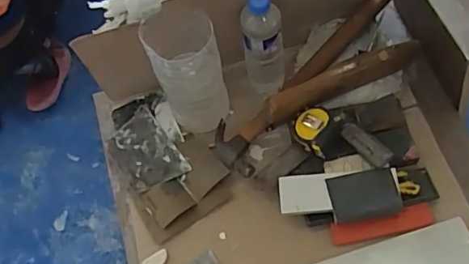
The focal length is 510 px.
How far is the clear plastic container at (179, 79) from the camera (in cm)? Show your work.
Opposite edges: (161, 10), (213, 131)
Real span ≈ 20.3 cm
Span in the image = sqrt((213 - 161)^2 + (131 - 10)^2) = 132 px
Depth = focal length * real span / span in the image = 510 * 20.3 / 132 = 78.4 cm
